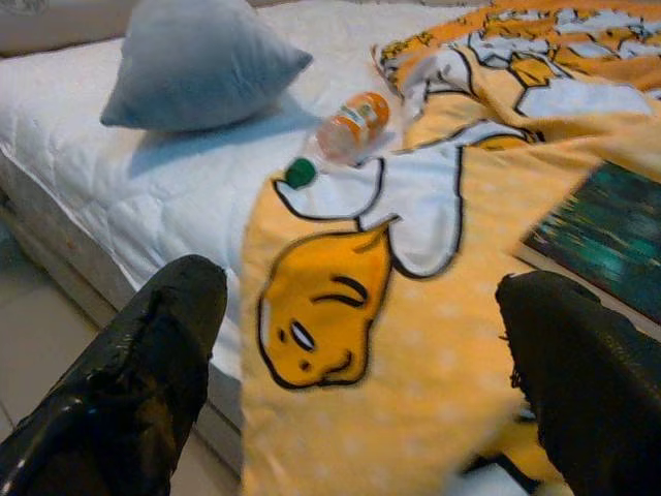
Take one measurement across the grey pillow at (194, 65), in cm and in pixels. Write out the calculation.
True size ≈ 22.7 cm
Edges: (120, 65), (306, 65)
Apparent size = 306 − 120 = 186 px
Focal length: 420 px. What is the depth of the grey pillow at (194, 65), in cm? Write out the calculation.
Depth = focal length × true size ÷ apparent size = 420 × 22.7 ÷ 186 = 51.3 cm
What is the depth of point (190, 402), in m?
0.076
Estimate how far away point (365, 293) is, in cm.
28.9
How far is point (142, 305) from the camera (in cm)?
7.4
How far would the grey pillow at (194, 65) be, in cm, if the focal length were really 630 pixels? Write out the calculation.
Depth = focal length × true size ÷ apparent size = 630 × 22.7 ÷ 186 = 76.9 cm
